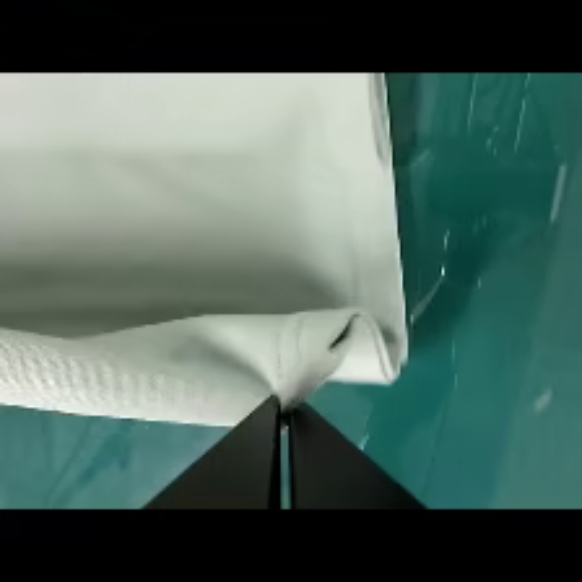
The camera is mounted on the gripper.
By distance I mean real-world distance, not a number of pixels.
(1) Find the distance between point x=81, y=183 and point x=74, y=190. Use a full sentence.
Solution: Point x=74, y=190 lies at a distance from point x=81, y=183 of about 0.5 centimetres.
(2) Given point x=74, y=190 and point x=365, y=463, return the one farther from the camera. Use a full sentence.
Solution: In this photo, of point x=74, y=190 and point x=365, y=463, the more distant one is point x=74, y=190.
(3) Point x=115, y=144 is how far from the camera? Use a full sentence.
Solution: The camera is separated from point x=115, y=144 by 26.4 centimetres.
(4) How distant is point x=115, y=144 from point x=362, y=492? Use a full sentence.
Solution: From point x=362, y=492 to point x=115, y=144 it is 20.6 centimetres.
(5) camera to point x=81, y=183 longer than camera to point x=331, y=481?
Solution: Yes.
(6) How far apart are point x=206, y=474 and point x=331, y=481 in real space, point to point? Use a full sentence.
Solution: The distance of point x=206, y=474 from point x=331, y=481 is about 2.4 centimetres.
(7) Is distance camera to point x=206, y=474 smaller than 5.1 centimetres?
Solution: No.
